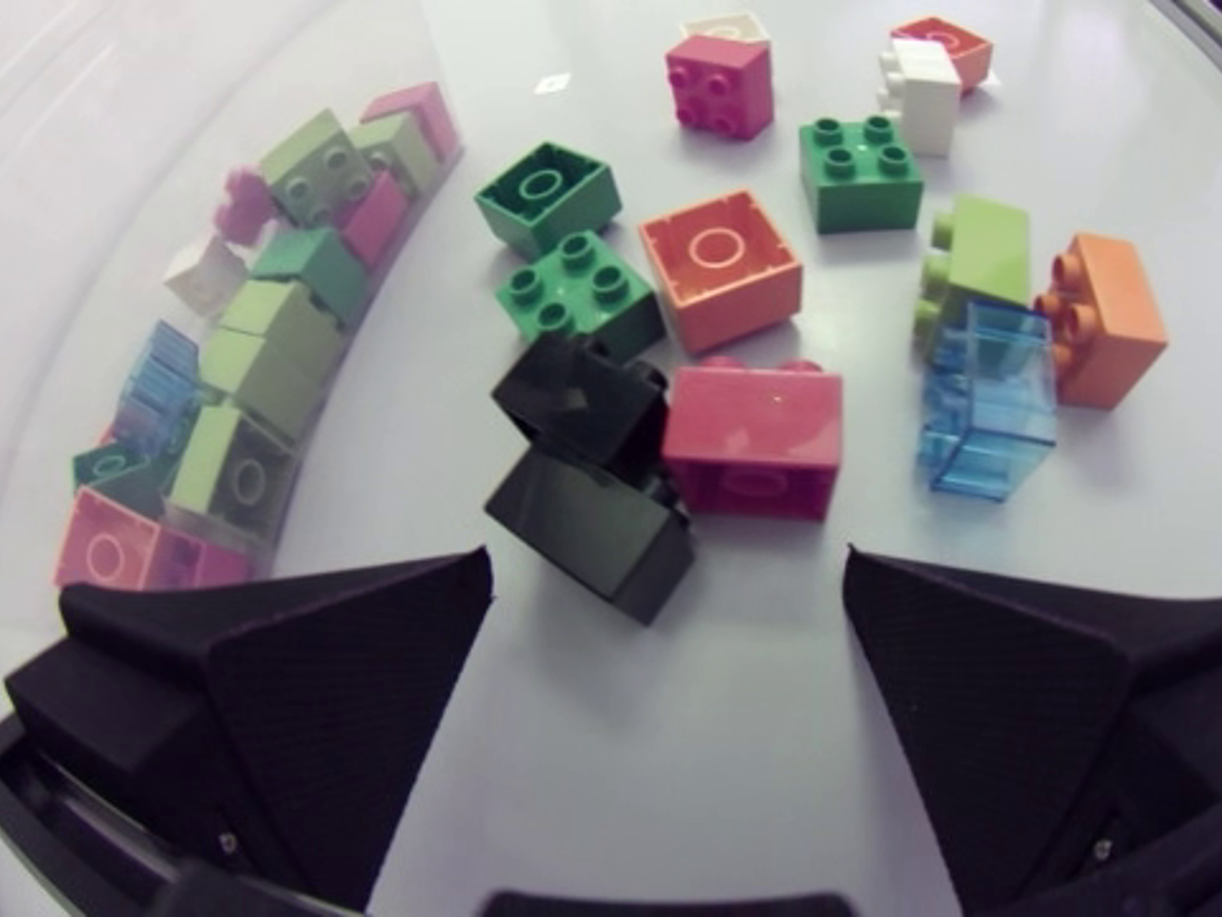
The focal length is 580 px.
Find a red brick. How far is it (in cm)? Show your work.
Position in the image: (752, 436)
Edge pixels: (663, 443), (841, 443)
Span in pixels = 841 − 663 = 178 px
Actual span ≈ 3.1 cm
Depth = focal length × actual span / span in pixels = 580 × 3.1 / 178 = 10.1 cm
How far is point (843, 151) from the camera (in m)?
0.146
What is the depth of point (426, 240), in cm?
19.4
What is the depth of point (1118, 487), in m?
0.109
